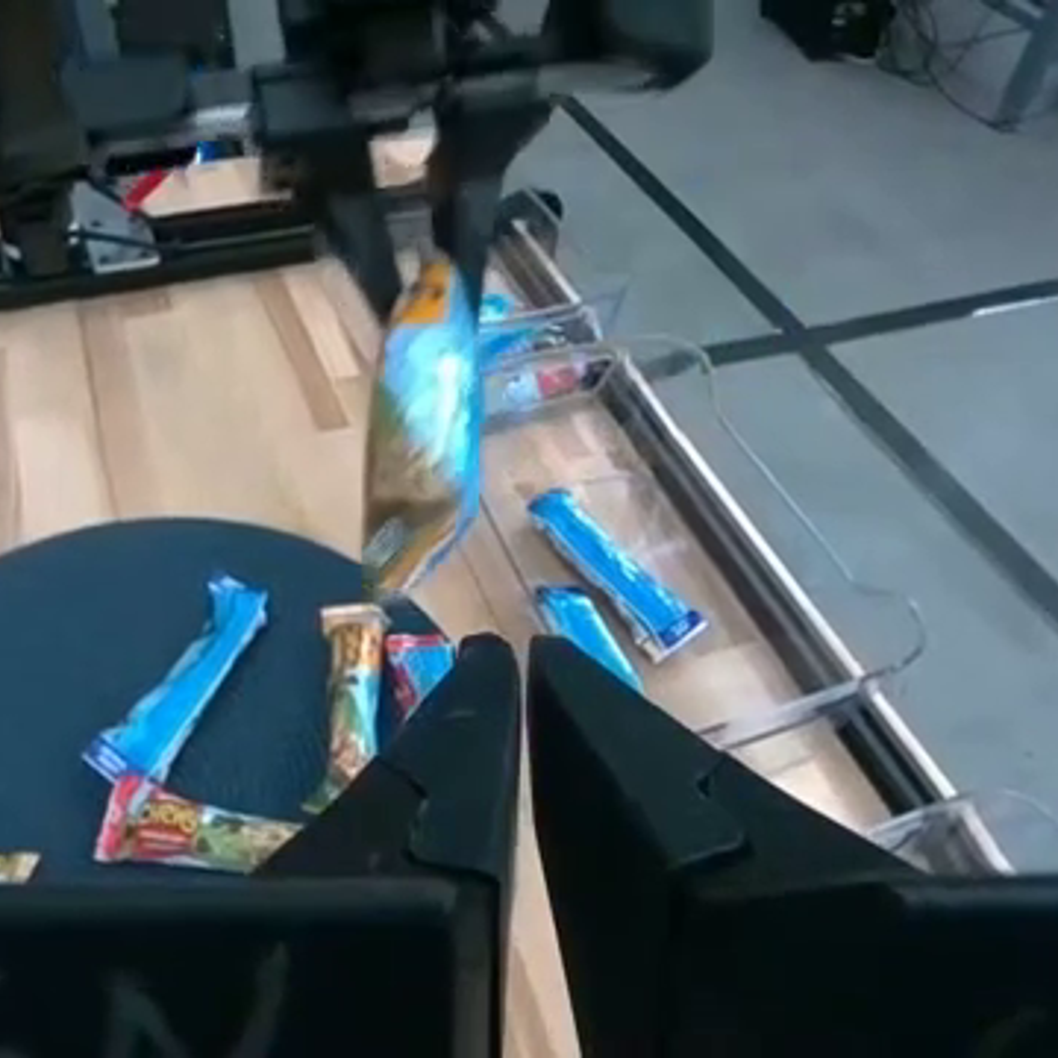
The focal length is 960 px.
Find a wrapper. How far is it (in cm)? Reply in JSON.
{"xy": [139, 747], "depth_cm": 47.4}
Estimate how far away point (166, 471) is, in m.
0.63
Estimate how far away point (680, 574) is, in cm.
59.7
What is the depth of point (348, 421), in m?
0.67
